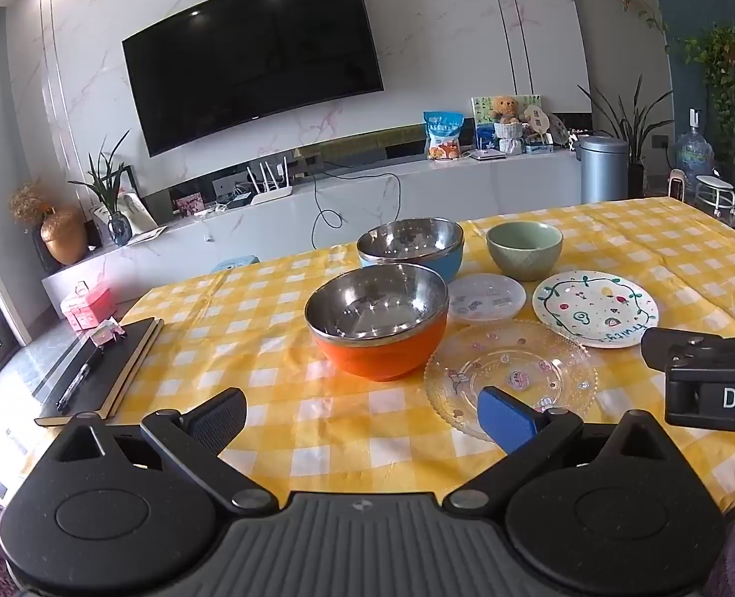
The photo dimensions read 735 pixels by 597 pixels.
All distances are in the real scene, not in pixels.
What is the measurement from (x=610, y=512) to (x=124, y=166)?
225.1cm

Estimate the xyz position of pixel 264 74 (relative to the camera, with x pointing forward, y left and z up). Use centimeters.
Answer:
(144.4, 47.1, 103.8)

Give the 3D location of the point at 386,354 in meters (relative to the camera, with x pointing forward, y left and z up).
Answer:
(0.283, -0.015, -0.043)

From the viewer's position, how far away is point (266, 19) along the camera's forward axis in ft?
4.279

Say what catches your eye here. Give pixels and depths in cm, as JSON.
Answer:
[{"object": "notebook", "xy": [104, 369], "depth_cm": 39.1}]

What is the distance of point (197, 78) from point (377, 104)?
2.923 feet

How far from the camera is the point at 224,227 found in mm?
1623

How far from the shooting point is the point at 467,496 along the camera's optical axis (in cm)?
6.3

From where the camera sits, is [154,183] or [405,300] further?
[154,183]

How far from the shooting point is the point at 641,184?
1.572 meters

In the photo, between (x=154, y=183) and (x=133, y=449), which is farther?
(x=154, y=183)

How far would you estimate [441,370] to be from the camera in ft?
1.048

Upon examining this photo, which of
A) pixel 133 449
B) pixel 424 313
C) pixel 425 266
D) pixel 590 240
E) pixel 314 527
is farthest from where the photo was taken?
pixel 590 240

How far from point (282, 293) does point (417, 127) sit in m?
1.501

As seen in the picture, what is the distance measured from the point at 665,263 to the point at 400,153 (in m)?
1.562

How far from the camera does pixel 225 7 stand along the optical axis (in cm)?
124.5

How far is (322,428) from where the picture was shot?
29.4cm

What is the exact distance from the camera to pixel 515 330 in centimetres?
34.1
